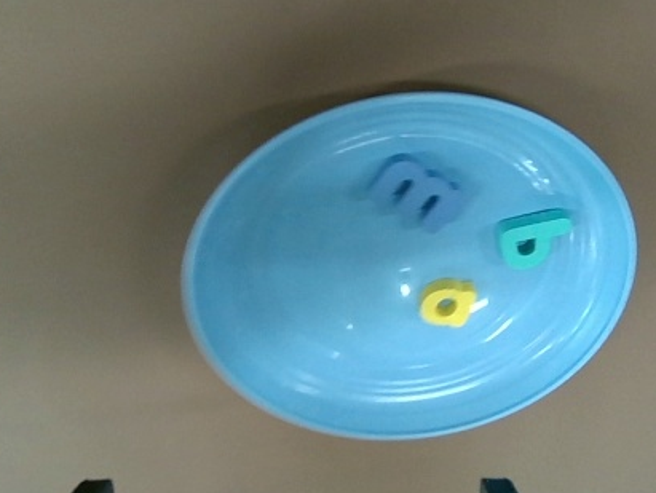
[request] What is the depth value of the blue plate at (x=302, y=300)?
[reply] The blue plate at (x=302, y=300) sits about 11.8in away.
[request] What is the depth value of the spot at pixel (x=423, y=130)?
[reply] The spot at pixel (x=423, y=130) sits about 9.8in away.
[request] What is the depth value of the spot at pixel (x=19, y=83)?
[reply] The spot at pixel (x=19, y=83) sits about 9.6in away.
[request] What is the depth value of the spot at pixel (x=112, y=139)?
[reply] The spot at pixel (x=112, y=139) sits about 10.1in away.
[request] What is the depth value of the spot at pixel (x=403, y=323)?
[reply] The spot at pixel (x=403, y=323) sits about 12.2in away.
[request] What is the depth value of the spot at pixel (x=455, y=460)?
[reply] The spot at pixel (x=455, y=460) sits about 15.4in away.
